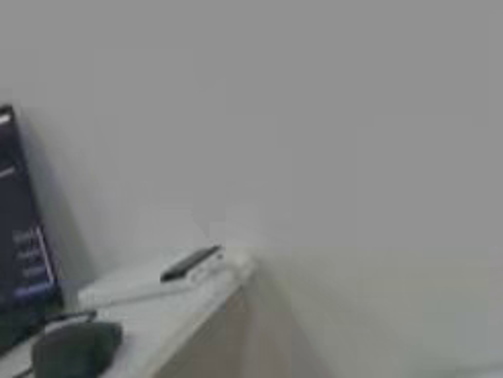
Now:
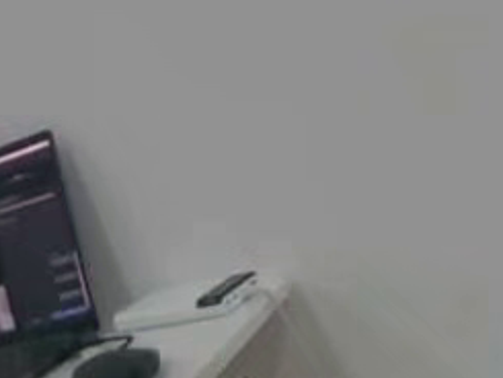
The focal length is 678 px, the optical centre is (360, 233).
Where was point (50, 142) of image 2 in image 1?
[10, 117]
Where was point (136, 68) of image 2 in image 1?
[97, 40]
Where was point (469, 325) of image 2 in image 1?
[434, 296]
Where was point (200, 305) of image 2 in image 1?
[165, 279]
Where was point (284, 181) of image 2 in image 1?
[249, 155]
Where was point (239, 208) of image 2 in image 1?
[204, 182]
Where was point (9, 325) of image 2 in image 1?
out of view
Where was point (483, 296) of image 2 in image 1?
[448, 268]
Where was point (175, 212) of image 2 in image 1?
[139, 187]
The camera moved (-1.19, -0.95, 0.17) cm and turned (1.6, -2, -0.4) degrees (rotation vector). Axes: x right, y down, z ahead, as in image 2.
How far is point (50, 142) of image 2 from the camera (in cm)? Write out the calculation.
Match in image 1: (10, 117)
Lens distortion: small
Without the rotation = (10, 117) rotated by (-1.6, 2, 0.4) degrees = (42, 136)
Shift in x = 42 - 50 = -8 px, too small to triangulate
Depth by eye ~ 82.7 cm
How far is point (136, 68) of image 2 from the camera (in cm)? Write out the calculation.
Match in image 1: (97, 40)
Lens distortion: small
Without the rotation = (97, 40) rotated by (-1.6, 2, 0.4) degrees = (127, 61)
Shift in x = 127 - 136 = -9 px, too small to triangulate
Depth by eye ~ 79.0 cm
